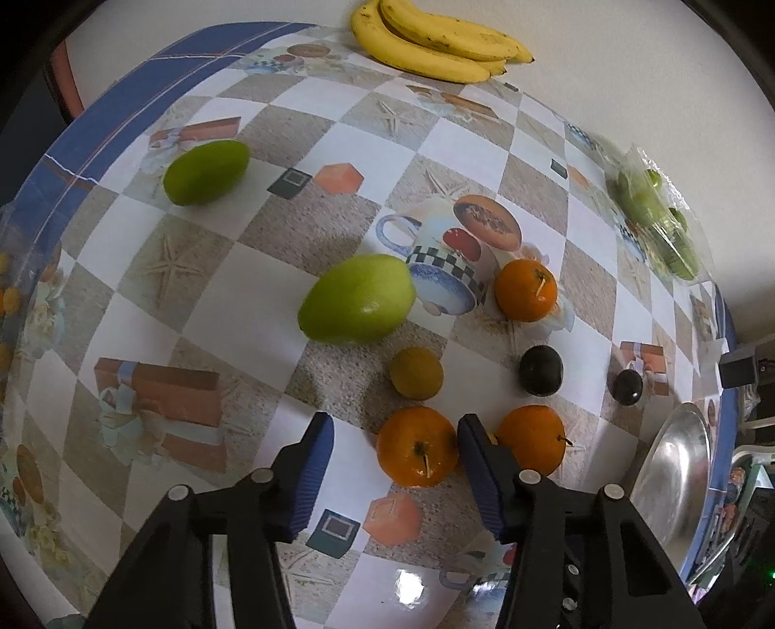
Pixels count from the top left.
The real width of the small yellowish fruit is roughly 2.5 centimeters.
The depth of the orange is 11.7 centimeters.
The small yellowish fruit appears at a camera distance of 13.3 centimeters.
